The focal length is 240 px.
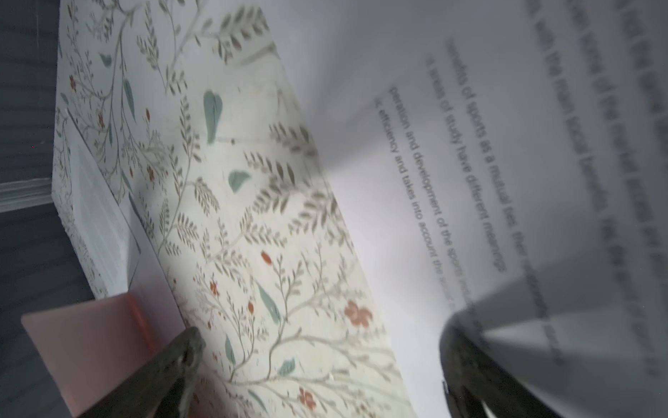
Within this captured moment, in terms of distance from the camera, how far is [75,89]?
0.864ft

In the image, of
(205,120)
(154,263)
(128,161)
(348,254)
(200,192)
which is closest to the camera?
(348,254)

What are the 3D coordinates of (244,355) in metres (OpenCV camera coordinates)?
(-0.075, 0.114, 0.199)

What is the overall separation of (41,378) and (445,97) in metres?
0.900

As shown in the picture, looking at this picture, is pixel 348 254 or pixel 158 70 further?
pixel 158 70

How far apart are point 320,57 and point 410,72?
37mm

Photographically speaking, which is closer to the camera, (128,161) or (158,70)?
(158,70)

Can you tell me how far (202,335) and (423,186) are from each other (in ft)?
0.847

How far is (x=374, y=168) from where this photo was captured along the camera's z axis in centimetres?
9.5

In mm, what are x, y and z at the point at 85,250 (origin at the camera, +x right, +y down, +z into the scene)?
(-540, 85, 496)

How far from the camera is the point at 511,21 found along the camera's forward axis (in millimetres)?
64

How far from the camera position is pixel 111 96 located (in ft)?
0.702

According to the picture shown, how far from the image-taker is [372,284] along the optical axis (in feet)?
0.360

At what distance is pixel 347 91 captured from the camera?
0.092m

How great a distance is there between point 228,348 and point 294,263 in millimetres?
137

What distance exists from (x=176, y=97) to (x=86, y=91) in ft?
0.627

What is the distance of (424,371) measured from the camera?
0.107 m

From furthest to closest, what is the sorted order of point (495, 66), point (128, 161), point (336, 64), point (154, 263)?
point (154, 263)
point (128, 161)
point (336, 64)
point (495, 66)

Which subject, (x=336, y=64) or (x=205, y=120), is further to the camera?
(x=205, y=120)

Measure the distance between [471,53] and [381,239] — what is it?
0.214 feet

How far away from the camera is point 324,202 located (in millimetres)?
112

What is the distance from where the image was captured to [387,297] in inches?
4.24

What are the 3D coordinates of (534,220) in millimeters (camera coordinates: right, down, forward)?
(58, 3, 73)
